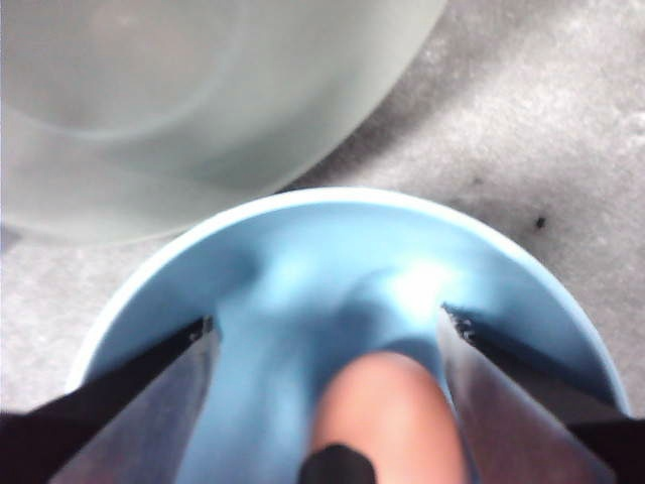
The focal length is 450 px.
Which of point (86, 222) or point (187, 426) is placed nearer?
point (187, 426)

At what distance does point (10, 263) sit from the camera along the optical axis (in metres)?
0.177

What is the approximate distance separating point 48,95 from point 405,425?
0.528 ft

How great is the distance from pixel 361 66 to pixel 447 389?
94mm

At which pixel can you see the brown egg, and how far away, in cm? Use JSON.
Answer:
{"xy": [388, 413], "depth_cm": 11.0}

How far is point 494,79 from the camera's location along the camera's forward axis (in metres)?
0.161

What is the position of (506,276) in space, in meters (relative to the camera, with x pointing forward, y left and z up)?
(0.108, -0.041, -0.009)

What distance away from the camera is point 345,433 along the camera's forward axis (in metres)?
0.109

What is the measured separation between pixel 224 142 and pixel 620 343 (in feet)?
0.456

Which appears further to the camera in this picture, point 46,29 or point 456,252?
point 46,29

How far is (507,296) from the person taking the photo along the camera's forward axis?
0.112m

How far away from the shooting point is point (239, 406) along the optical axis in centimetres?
14.1

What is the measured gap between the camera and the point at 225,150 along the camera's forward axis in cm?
13.4

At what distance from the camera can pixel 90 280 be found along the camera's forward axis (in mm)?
172

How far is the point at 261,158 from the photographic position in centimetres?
12.5

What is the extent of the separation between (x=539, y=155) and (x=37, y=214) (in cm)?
16.1

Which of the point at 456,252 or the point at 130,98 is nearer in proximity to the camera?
the point at 456,252

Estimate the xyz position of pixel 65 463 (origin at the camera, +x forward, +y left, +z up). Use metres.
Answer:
(0.067, 0.039, -0.033)
